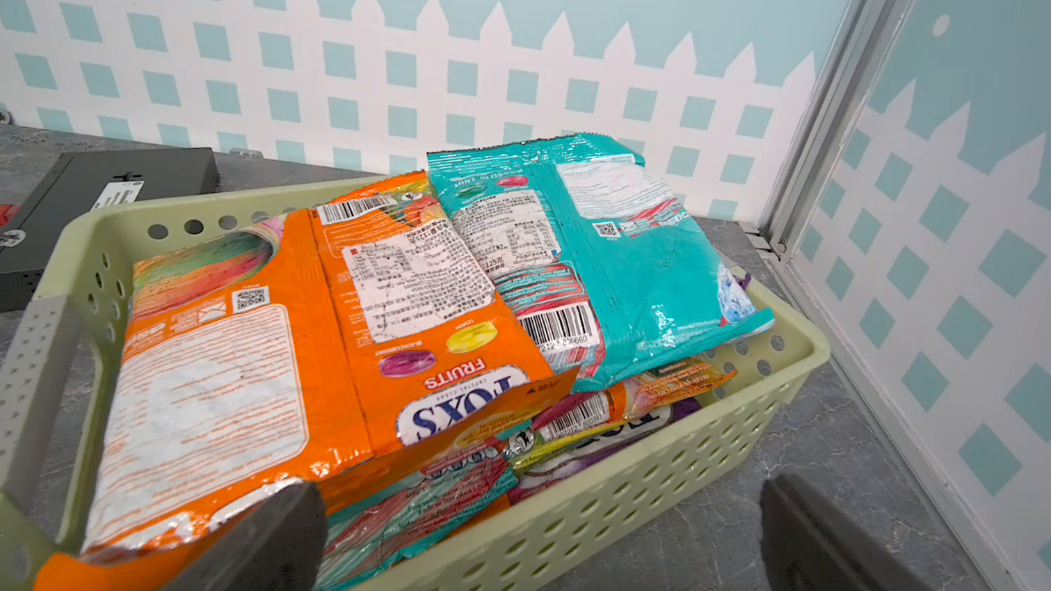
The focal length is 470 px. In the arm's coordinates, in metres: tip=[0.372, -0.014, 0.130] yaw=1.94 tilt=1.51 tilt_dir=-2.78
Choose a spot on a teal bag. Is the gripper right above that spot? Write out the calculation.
Teal bag: at (599, 259)
Going straight down, the gripper lands at: (528, 589)
Error right in the picture ~ 0.029 m
Error up in the picture ~ 0.133 m
Picture right, in the arm's axes = (cos(yaw), sin(yaw)) = (cos(1.94), sin(1.94)) = (-0.361, 0.933)
Picture up, in the arm's axes = (-sin(yaw), cos(yaw)) = (-0.933, -0.361)
Move = error right * picture right + error up * picture up = 0.029 * (-0.361, 0.933) + 0.133 * (-0.933, -0.361) = (-0.135, -0.021) m
Goal = tip + move = (0.372, -0.014) + (-0.135, -0.021) = (0.237, -0.035) m
Distance to move = sqrt((-0.135)**2 + (-0.021)**2) = 0.137 m
Lined up (within 0.02 m)? 0.137 >= 0.02, so no
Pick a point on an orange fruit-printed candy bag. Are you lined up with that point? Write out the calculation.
Orange fruit-printed candy bag: at (441, 349)
Going straight down, the gripper lands at: (528, 589)
Error right in the picture ~ -0.034 m
Error up in the picture ~ 0.071 m
Picture right, in the arm's axes = (cos(yaw), sin(yaw)) = (cos(1.94), sin(1.94)) = (-0.361, 0.933)
Picture up, in the arm's axes = (-sin(yaw), cos(yaw)) = (-0.933, -0.361)
Move = error right * picture right + error up * picture up = -0.034 * (-0.361, 0.933) + 0.071 * (-0.933, -0.361) = (-0.054, -0.057) m
Goal = tip + move = (0.372, -0.014) + (-0.054, -0.057) = (0.318, -0.071) m
Distance to move = sqrt((-0.054)**2 + (-0.057)**2) = 0.079 m
Lined up (within 0.02 m)? 0.079 >= 0.02, so no
